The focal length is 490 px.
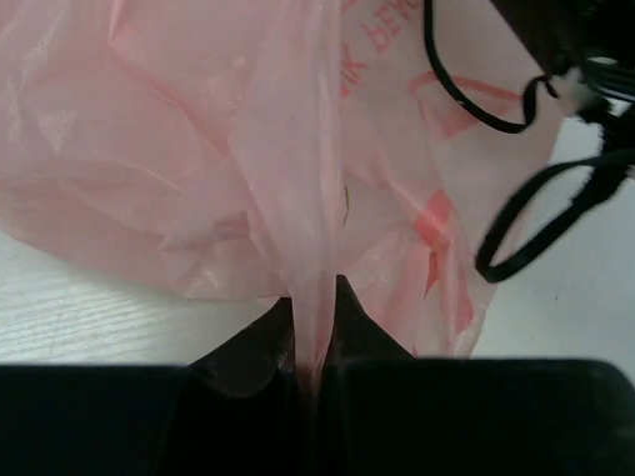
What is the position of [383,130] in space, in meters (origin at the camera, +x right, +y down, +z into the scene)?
(0.037, -0.059, 0.264)

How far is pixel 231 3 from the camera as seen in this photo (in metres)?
0.24

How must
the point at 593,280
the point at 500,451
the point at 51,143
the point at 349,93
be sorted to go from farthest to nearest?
the point at 593,280, the point at 349,93, the point at 51,143, the point at 500,451

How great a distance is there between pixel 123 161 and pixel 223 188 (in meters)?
0.05

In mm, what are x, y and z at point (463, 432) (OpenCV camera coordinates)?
(9, 12, 31)

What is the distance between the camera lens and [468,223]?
27.8 cm

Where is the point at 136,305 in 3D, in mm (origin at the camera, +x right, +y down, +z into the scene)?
(-83, 31, 229)

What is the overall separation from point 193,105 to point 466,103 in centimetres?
16.3

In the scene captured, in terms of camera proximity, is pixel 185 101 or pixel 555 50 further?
pixel 185 101

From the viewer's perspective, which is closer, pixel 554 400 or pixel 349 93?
pixel 554 400

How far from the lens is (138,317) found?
22.8 cm

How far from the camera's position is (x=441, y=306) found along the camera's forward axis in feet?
0.87

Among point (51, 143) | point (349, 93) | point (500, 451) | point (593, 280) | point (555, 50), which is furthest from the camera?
point (593, 280)

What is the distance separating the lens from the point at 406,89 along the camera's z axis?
280 millimetres

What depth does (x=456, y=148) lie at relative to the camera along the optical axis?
0.29 m

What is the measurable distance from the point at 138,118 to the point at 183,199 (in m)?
0.05

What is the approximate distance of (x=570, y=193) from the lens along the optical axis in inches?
12.84

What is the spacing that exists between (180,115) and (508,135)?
0.20 metres

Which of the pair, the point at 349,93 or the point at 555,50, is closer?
the point at 555,50

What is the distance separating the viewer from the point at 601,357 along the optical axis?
0.31 metres

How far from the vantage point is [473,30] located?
12.22 inches

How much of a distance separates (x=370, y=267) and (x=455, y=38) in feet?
0.55

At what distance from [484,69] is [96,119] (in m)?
0.23
